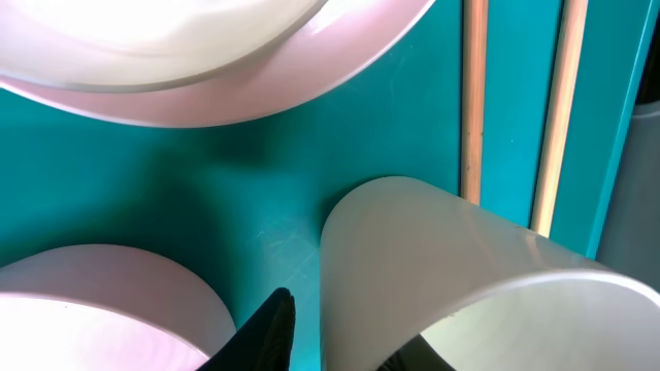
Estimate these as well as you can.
**Question:** From the camera's point of view, which is nearer: point 492,78 or point 24,26? Return JSON.
**Answer:** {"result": "point 24,26"}

**Question:** For this image, determine the depth of point 527,217. Give it in metres. Return JSON.
**Answer:** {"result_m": 0.153}

**Question:** What's the camera's distance to point 520,138 (metres)? Return JSON.
**Answer:** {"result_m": 0.139}

**Question:** How far from the camera would you say point 17,152 is (metres)? Return JSON.
**Answer:** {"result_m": 0.115}

**Question:** Give me the depth of point 410,111. Give it in metres. Return JSON.
**Answer:** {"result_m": 0.129}

**Question:** Tell me how far into the scene point 144,51 sits, measured from the camera. Give it in metres. Return JSON.
**Answer:** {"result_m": 0.101}

**Question:** dist point 410,111 to point 144,51 (metres)? Return JSON.
**Answer:** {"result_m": 0.093}

